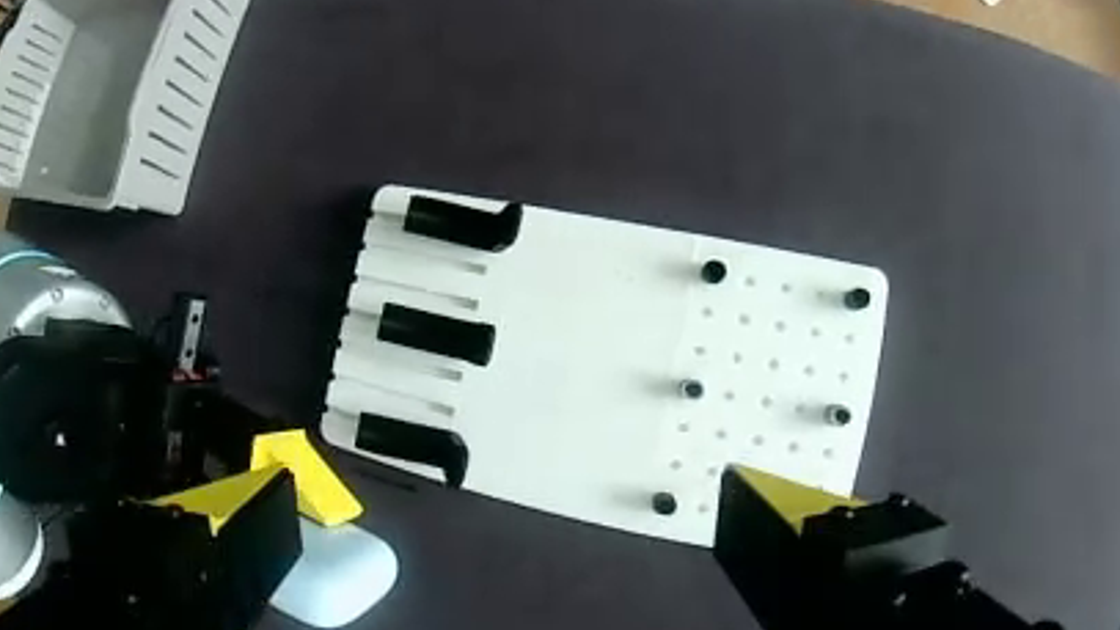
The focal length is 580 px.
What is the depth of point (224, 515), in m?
0.077
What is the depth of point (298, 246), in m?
0.357
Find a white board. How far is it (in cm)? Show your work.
Location: (579, 427)
Edges: (578, 517), (631, 225)
Apparent size = √((631 - 578)² + (517 - 225)²) = 297 px
Actual size ≈ 15.7 cm
Distance = focal length · actual size / apparent size = 580 · 15.7 / 297 = 30.7 cm
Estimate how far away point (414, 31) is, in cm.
36.8
